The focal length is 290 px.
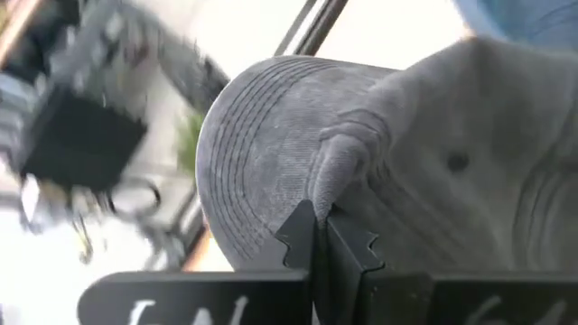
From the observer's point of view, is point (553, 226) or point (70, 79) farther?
point (70, 79)

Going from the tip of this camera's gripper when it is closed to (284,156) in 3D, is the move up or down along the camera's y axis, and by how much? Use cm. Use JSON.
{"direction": "up", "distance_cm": 2.3}

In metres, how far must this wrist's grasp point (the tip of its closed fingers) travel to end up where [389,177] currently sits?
0.03

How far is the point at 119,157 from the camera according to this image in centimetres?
218.1

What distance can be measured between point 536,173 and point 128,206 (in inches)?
87.47

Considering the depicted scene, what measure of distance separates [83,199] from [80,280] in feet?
2.10

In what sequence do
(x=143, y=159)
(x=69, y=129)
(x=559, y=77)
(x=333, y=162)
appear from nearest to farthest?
(x=333, y=162) → (x=559, y=77) → (x=69, y=129) → (x=143, y=159)

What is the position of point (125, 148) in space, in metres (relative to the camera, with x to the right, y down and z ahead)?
(-1.272, -0.129, 2.220)

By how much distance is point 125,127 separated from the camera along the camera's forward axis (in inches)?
88.06

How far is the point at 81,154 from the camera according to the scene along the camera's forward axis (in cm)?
195.3

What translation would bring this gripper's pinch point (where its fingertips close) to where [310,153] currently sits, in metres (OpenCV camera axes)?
(-0.003, -0.024, 0.008)

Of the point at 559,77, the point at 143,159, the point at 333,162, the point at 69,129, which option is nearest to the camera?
the point at 333,162

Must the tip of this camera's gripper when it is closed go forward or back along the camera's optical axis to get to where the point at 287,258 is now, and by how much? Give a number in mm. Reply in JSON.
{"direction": "back", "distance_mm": 45}

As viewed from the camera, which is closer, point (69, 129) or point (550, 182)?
point (550, 182)

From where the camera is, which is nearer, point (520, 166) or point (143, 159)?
point (520, 166)

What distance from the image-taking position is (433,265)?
122 mm

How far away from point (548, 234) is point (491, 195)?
3.4 centimetres

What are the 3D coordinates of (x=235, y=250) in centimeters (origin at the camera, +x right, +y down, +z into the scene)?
(-2.7, 4.1, 14.0)

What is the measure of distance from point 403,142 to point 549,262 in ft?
0.32

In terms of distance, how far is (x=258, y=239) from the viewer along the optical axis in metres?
0.13

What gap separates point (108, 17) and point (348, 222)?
2957mm

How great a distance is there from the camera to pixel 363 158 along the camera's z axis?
0.337ft

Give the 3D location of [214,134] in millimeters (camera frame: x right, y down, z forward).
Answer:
(-39, -16, 146)

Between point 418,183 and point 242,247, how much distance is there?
0.273ft

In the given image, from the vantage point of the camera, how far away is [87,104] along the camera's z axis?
2006 millimetres

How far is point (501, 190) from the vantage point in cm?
13.7

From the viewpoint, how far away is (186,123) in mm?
2115
